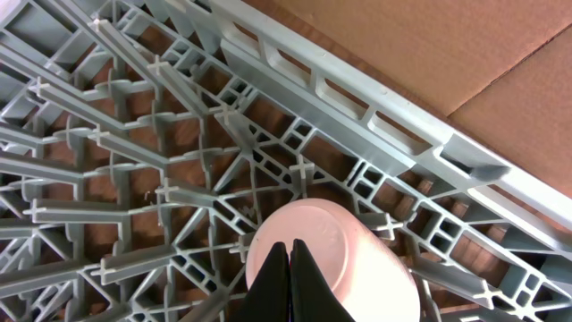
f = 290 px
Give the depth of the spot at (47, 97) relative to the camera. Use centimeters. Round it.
Depth: 18 cm.
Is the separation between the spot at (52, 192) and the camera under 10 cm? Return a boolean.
False
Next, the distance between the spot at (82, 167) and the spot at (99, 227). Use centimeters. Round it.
My estimate is 5 cm.
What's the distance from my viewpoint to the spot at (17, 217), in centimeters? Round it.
I'd estimate 24 cm.
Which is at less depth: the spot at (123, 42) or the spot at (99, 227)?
Should be the spot at (123, 42).
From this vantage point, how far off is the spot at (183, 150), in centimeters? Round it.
Approximately 25 cm.
